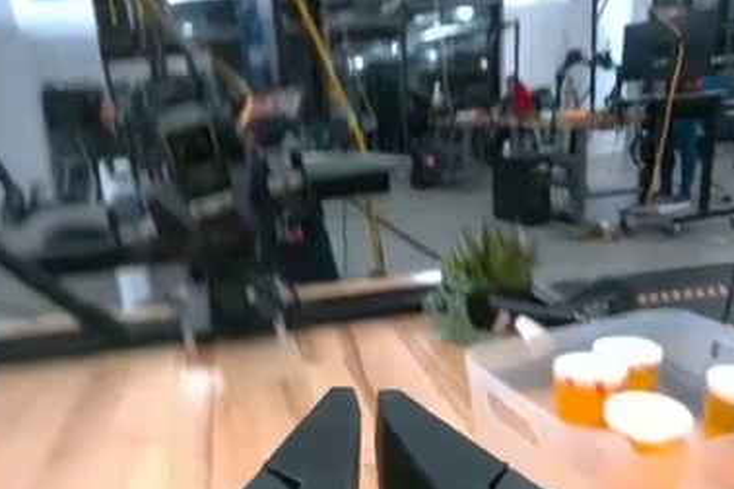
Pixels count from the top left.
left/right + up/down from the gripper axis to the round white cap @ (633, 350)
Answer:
To center the round white cap @ (633, 350) on the tool axis, the gripper moves 218 mm right and 135 mm down.
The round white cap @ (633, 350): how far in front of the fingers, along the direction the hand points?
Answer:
The round white cap @ (633, 350) is 318 mm ahead.
